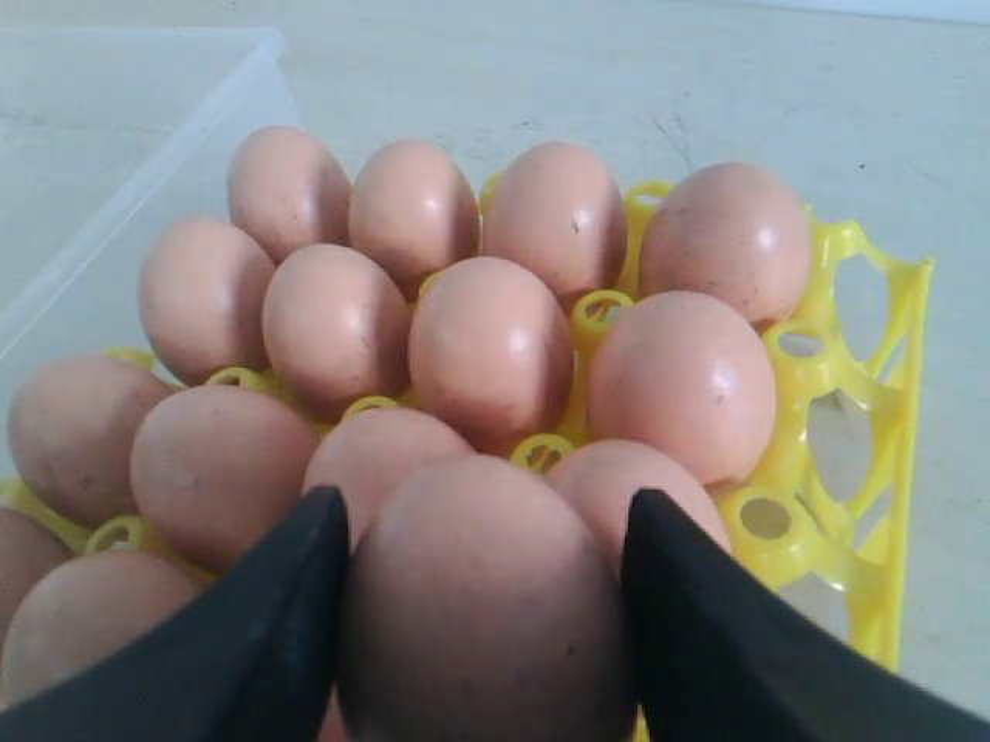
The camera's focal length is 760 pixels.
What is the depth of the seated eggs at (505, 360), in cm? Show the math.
Actual size ~ 4.3 cm
Opposite edges: (419, 298), (565, 404)
Apparent size = sqrt((565 - 419)**2 + (404 - 298)**2) = 180 px
Distance from the camera = focal length * actual size / apparent size = 760 * 4.3 / 180 = 18.2 cm
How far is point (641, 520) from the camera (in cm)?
10.6
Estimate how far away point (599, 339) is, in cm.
19.0
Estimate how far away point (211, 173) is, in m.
0.312
